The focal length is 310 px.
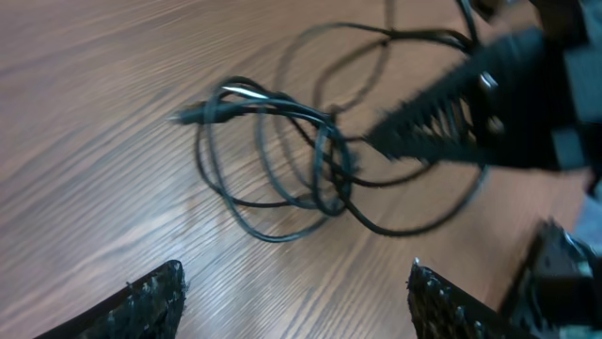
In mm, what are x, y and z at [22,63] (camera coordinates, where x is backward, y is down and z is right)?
(-313, -110, -289)

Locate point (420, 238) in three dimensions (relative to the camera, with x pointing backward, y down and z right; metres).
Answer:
(-0.409, 0.092, 0.159)

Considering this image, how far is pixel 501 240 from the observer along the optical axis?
460 mm

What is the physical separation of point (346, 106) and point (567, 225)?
1.478ft

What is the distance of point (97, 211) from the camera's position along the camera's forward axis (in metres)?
0.288

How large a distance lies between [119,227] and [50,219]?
5.6 cm

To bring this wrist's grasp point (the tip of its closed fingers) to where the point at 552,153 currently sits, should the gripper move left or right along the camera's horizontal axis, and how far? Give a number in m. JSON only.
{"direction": "right", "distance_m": 0.104}

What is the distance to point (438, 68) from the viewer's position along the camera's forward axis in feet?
1.854

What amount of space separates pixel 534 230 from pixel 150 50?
0.628 meters

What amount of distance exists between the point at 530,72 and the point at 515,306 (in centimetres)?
38.1

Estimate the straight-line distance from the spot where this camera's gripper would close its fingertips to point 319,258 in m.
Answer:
0.263

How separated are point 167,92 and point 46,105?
11.6 centimetres

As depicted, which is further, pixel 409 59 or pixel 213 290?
pixel 409 59

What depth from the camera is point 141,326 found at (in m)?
0.073

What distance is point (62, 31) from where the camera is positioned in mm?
340

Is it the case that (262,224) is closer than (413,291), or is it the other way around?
(413,291)

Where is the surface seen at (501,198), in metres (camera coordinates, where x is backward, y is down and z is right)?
(-0.495, 0.046, 0.326)

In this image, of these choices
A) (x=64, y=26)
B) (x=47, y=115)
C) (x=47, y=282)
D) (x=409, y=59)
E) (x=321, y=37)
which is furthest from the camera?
(x=409, y=59)

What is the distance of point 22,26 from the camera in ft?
1.070

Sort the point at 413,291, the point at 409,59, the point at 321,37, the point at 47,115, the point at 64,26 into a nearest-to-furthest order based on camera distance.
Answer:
the point at 413,291
the point at 47,115
the point at 64,26
the point at 321,37
the point at 409,59

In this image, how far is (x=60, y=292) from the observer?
0.257 metres

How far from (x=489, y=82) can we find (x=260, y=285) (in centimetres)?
27.0

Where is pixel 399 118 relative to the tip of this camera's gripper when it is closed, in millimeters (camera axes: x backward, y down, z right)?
(-76, -63, 56)

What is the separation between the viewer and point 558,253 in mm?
459

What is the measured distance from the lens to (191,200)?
322 mm

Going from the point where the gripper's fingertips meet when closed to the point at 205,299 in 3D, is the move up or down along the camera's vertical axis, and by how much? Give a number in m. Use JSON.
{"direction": "down", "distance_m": 0.091}
